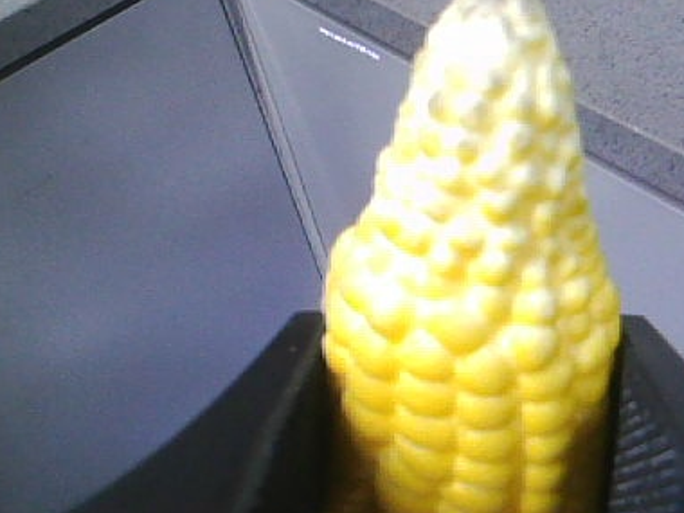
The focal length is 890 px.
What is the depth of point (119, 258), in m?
0.934
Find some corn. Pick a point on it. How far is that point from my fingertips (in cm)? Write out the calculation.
Where the fingertips would meet: pixel (473, 377), depth ≈ 12.0 cm
Corn: pixel (470, 297), depth ≈ 9.8 cm
Forward = object depth − fingertip depth = 9.8 − 12.0 = -2.2 cm
Right of the fingertips ≈ 0.0 cm
Down from the fingertips ≈ -1.4 cm
Distance = √(forward² + right² + down²) = √((-2.2)² + 0.0² + (-1.4)²) = 2.6 cm
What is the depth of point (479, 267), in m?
0.098
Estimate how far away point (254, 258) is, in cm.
109.9
